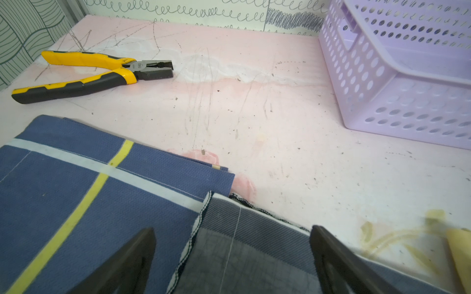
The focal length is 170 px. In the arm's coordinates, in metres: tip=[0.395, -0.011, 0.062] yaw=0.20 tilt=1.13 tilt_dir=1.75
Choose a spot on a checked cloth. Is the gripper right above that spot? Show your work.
Checked cloth: pixel (254, 254)
Where the gripper would land: (231, 243)
Offset right in the picture ~ 0.016 m
Offset up in the picture ~ -0.005 m
Picture right, in the arm's axes = (cos(yaw), sin(yaw)) = (cos(0.20), sin(0.20)) = (0.980, 0.199)
Picture up, in the arm's axes = (-sin(yaw), cos(yaw)) = (-0.199, 0.980)
Move = offset right * picture right + offset up * picture up = 0.016 * (0.980, 0.199) + (-0.005) * (-0.199, 0.980) = (0.017, -0.002) m
New position = tip + move = (0.395, -0.011) + (0.017, -0.002) = (0.412, -0.013) m
Length of the move = sqrt(0.017**2 + (-0.002)**2) = 0.017 m
Lined up (within 0.02 m)? 0.017 < 0.02, so yes
